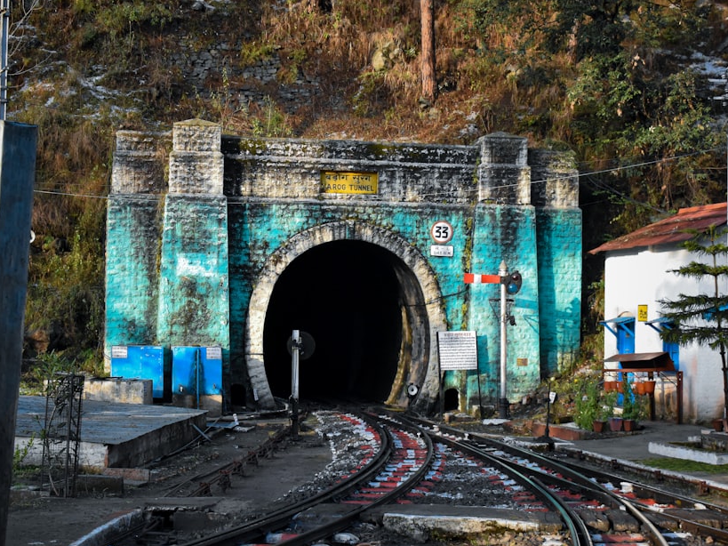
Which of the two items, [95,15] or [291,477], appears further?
[95,15]

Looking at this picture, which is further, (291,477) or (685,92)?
(685,92)

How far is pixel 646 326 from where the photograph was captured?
723 inches

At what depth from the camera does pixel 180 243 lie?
18.8 m

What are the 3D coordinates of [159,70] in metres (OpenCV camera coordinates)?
(-6.75, -6.68, 28.22)

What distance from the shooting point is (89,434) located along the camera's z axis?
37.9 ft

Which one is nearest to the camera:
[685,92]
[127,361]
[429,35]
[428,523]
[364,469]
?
[428,523]

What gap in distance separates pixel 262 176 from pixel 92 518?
42.3 feet

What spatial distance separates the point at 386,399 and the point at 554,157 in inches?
299

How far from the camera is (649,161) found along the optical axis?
2239 centimetres

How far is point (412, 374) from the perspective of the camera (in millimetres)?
20995

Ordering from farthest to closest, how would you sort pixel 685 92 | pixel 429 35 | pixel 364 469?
pixel 429 35, pixel 685 92, pixel 364 469

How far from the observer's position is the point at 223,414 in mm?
18584

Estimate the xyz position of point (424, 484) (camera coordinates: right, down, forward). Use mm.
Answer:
(733, 2563, 10434)

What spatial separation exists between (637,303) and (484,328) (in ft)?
11.2

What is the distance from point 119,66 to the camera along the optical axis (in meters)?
28.4

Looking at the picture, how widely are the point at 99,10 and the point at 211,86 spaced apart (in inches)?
210

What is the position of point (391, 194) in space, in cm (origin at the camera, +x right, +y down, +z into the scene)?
(64, -185, 2022)

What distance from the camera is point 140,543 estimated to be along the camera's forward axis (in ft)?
23.5

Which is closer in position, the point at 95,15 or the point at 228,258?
the point at 228,258

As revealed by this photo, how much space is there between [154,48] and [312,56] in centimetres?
552

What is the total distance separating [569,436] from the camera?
15.5m

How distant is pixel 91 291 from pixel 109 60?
11.2 metres
